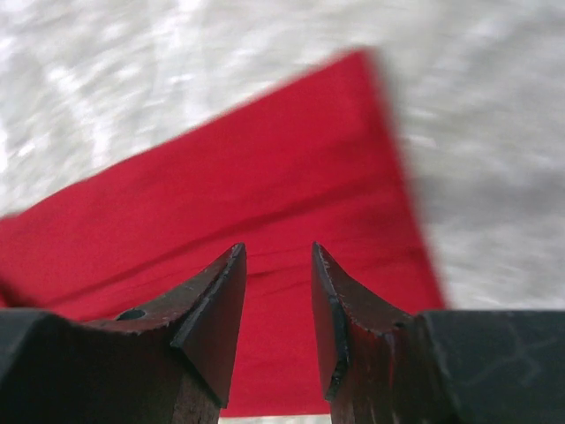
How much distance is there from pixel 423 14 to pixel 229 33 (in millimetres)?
122

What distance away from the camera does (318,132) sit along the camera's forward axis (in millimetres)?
217

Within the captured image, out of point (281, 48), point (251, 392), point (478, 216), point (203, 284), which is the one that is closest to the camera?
point (203, 284)

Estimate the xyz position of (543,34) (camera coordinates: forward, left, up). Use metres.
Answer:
(0.166, -0.122, 0.085)

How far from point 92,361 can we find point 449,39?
0.680 ft

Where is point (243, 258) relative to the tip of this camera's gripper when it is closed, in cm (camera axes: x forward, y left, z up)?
(-0.4, 1.4, -0.2)

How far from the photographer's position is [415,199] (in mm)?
202

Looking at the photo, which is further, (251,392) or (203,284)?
(251,392)

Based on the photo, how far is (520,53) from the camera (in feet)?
0.559

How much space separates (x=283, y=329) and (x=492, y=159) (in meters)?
0.174

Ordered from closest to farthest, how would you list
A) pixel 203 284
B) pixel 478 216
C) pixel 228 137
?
1. pixel 203 284
2. pixel 478 216
3. pixel 228 137

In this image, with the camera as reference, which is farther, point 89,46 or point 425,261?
point 89,46

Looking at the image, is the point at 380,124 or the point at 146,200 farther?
the point at 146,200

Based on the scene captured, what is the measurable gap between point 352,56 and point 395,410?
19.7cm

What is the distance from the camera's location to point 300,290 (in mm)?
241

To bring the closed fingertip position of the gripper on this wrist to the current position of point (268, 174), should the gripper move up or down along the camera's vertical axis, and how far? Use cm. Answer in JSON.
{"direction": "up", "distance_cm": 4.3}

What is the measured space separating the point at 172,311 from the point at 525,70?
7.66 inches

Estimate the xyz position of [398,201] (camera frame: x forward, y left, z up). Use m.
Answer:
(0.206, -0.065, 0.005)

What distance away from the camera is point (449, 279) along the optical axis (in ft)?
0.663

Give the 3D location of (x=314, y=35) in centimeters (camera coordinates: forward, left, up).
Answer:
(20.9, -1.5, 10.6)

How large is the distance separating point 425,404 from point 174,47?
0.896 feet

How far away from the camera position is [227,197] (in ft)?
0.821

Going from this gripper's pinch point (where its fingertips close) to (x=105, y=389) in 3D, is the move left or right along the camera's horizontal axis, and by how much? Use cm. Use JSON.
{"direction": "left", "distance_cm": 2.0}

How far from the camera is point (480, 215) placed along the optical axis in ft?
0.623

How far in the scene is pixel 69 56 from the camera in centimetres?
29.2

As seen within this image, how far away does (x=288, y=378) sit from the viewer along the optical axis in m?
0.257

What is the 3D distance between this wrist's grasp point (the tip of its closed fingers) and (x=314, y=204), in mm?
83
